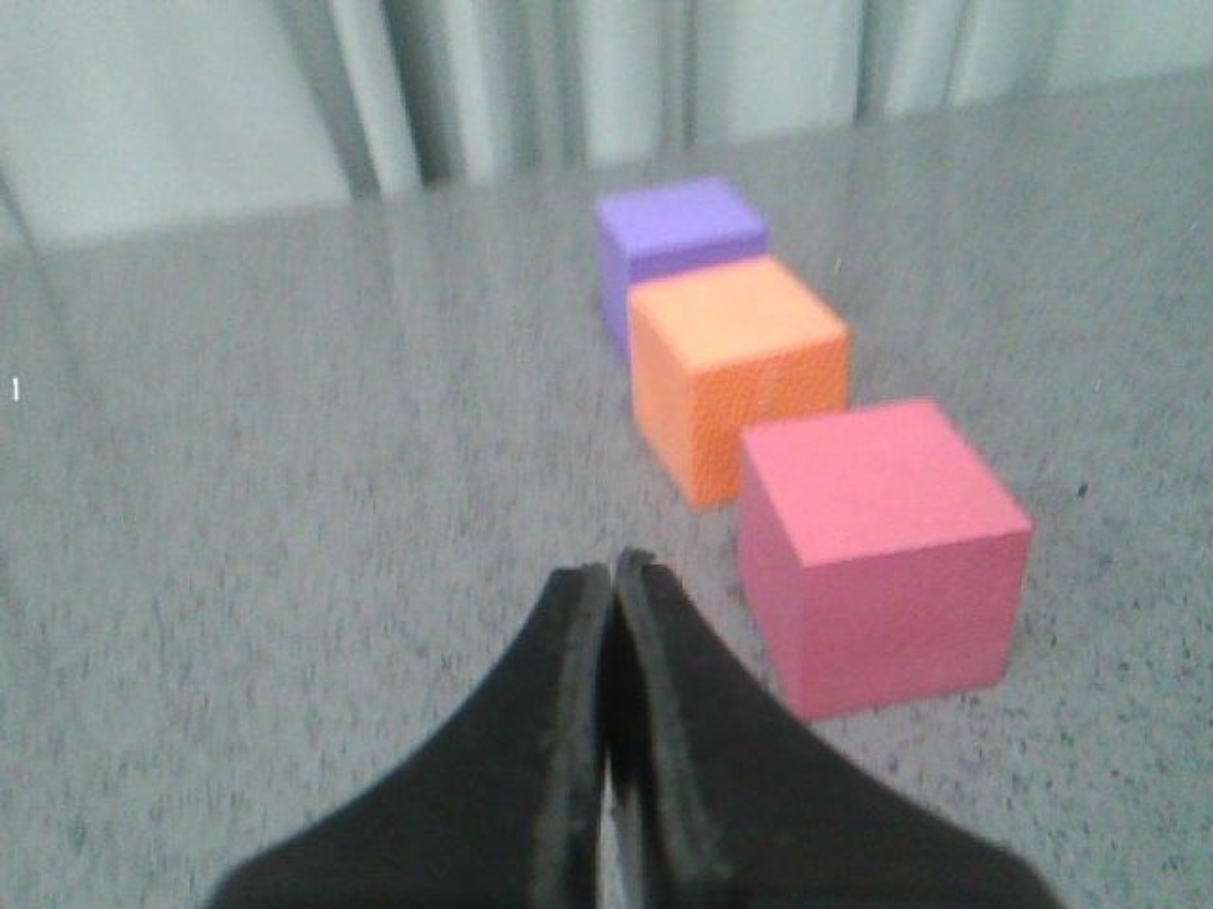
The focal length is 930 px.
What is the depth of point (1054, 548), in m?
0.306
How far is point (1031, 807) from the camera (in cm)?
23.4
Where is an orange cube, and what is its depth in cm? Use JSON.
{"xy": [736, 370], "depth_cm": 30.7}
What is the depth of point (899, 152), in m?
0.605
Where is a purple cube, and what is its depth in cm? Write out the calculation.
Location: (675, 237)
Opposite edges: (601, 289), (730, 187)
Size in pixels = √((730 − 601)² + (289 − 187)²) = 164 px
Physical size ≈ 7.5 cm
Distance from the camera = focal length × physical size / size in pixels = 930 × 7.5 / 164 = 42.5 cm
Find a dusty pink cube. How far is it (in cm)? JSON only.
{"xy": [884, 553], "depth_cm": 22.9}
